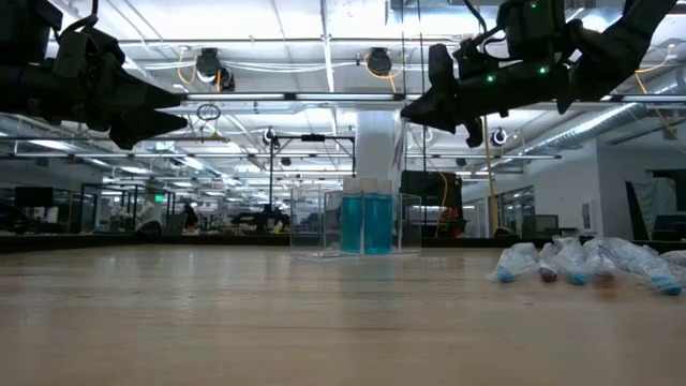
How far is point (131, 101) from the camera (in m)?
0.37
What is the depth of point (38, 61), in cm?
41.3
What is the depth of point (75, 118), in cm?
39.2
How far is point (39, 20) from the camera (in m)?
0.39
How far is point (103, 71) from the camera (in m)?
0.35
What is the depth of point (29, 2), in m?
0.38
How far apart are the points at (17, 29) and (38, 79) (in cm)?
6.1
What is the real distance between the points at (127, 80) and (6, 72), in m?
0.12
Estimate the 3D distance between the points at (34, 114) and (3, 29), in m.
0.09
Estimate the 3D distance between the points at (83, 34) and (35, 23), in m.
0.12
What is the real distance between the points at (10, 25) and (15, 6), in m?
0.02
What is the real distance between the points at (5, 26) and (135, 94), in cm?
14.7
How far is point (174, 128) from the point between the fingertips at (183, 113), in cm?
3.3
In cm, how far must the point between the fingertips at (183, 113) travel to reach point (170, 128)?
3.6
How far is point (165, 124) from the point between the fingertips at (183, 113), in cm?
4.0
